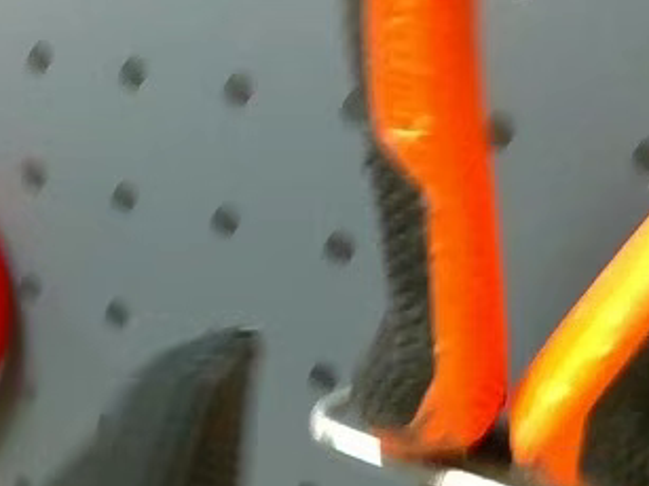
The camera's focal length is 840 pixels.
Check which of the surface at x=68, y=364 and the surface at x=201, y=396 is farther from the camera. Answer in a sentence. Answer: When the surface at x=68, y=364 and the surface at x=201, y=396 are compared by camera distance, the farther is the surface at x=68, y=364.
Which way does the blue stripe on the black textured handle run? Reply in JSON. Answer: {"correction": "the stripe is orange, not blue", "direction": "roughly vertical"}
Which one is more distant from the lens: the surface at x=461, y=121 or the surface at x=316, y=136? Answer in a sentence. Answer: Between the surface at x=461, y=121 and the surface at x=316, y=136, the greater distance from the camera belongs to the surface at x=316, y=136.
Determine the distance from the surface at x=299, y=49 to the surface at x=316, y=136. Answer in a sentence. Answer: A string stretched from the surface at x=299, y=49 to the surface at x=316, y=136 would measure 1.5 cm.
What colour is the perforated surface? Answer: The perforated surface is grey.
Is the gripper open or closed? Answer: Can't tell from this view.
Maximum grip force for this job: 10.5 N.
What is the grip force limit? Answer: The grip force limit is 10.5 N.
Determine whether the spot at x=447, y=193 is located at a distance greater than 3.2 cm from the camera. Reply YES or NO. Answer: YES
